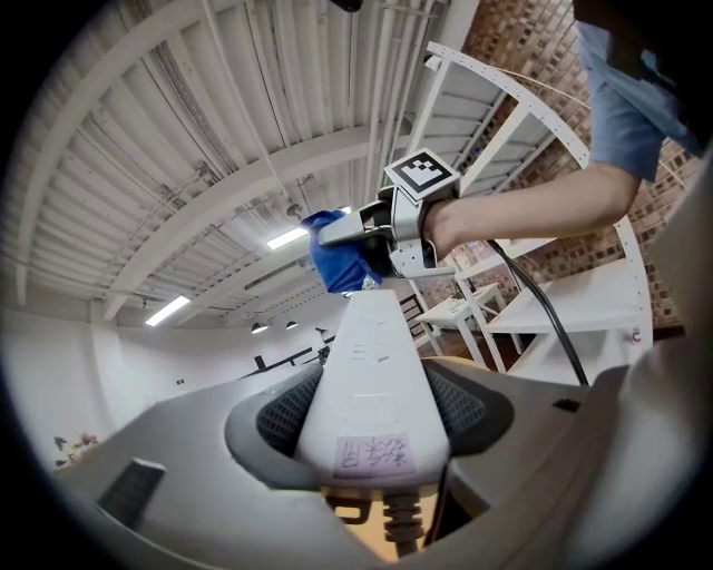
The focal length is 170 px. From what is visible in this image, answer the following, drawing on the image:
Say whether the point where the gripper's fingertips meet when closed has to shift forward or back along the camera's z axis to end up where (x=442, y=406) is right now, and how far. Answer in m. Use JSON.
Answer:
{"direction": "back", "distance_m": 0.045}

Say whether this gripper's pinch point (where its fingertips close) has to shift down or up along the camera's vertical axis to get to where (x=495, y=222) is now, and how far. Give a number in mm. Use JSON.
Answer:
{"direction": "up", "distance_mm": 114}

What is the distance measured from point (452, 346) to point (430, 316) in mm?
1116

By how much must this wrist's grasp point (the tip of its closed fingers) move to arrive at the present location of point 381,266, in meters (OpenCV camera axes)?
(0.012, -0.073, 0.110)

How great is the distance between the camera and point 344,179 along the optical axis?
2.156 metres

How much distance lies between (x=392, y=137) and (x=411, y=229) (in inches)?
83.21

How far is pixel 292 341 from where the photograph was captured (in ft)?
13.832

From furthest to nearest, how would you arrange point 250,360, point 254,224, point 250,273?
1. point 250,360
2. point 250,273
3. point 254,224

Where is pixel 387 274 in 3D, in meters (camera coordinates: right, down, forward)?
(0.028, -0.009, 0.221)

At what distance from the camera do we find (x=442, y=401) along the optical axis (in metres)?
0.065

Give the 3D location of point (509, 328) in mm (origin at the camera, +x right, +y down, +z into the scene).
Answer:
(876, 293, 825)

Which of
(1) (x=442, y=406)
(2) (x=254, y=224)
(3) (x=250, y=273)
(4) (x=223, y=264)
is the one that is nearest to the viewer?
(1) (x=442, y=406)

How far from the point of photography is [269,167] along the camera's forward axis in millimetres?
1313

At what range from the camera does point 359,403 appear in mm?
63

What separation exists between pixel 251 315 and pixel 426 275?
5237mm

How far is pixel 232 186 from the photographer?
49.48 inches

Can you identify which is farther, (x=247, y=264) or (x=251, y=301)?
(x=251, y=301)

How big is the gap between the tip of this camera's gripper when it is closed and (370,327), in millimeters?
22

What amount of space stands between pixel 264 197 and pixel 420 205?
2326 millimetres

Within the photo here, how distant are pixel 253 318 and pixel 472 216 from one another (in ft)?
17.836

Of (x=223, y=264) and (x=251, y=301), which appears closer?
(x=223, y=264)

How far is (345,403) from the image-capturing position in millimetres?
64

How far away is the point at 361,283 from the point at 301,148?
1860 mm

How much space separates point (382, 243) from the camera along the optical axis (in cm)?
21.7

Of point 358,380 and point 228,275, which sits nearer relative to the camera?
point 358,380

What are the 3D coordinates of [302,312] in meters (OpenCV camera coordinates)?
(-1.752, 0.854, 4.416)

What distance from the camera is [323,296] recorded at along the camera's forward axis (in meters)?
4.552
